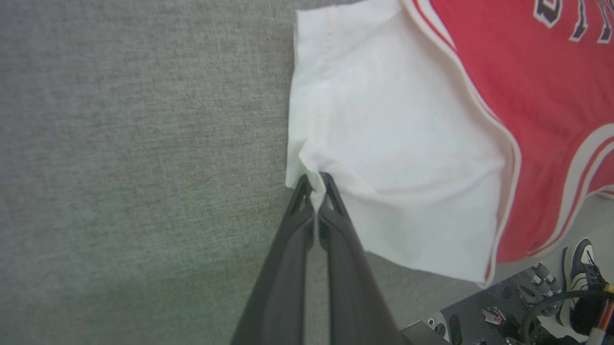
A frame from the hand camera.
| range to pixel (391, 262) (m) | 0.123 |
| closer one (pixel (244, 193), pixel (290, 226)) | pixel (290, 226) |
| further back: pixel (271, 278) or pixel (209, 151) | pixel (209, 151) |
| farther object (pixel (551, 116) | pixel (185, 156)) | pixel (551, 116) |
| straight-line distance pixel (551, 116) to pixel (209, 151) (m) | 0.188 |
